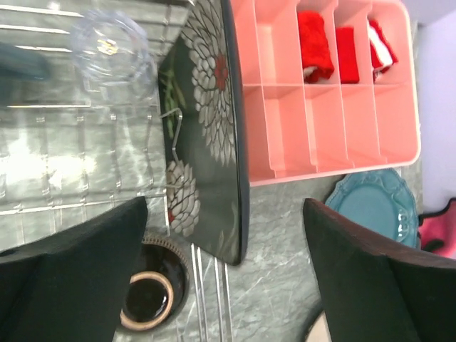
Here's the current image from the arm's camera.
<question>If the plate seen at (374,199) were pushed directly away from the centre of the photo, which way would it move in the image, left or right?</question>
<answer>right</answer>
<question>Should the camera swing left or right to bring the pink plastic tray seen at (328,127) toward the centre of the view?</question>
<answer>right</answer>
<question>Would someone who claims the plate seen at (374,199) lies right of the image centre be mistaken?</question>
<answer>no</answer>
